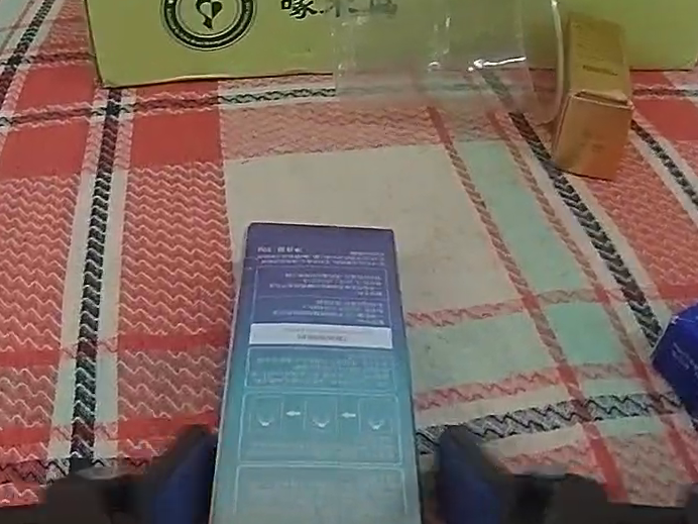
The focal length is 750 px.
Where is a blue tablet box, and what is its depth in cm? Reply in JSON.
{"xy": [317, 491], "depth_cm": 12.7}
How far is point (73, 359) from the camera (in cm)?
18.7
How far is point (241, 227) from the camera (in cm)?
22.8
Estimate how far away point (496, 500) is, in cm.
10.4
